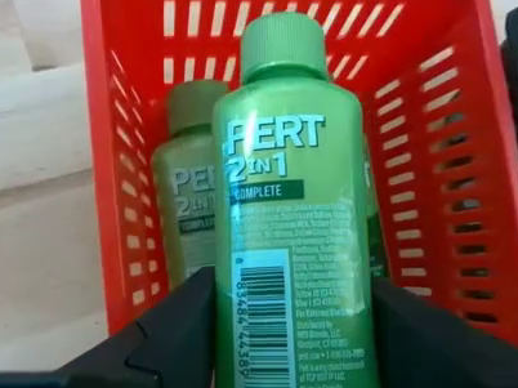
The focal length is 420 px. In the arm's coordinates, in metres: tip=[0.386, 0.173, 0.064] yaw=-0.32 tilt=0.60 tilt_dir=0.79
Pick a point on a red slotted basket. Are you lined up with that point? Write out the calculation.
Red slotted basket: at (124, 132)
Spot straight below the gripper: (288, 286)
Offset right in the picture ≈ -0.044 m
Offset up in the picture ≈ 0.040 m
Picture right, in the arm's axes = (cos(yaw), sin(yaw)) = (cos(-0.32), sin(-0.32)) = (0.949, -0.315)
Picture up, in the arm's axes = (-sin(yaw), cos(yaw)) = (0.315, 0.949)
Move = offset right × picture right + offset up × picture up = -0.044 × (0.949, -0.315) + 0.040 × (0.315, 0.949) = (-0.029, 0.052) m
Goal = tip + move = (0.386, 0.173) + (-0.029, 0.052) = (0.357, 0.225) m
Distance to move = √((-0.029)² + 0.052²) = 0.060 m
Lined up (within 0.02 m)? 0.060 ≥ 0.02, so no
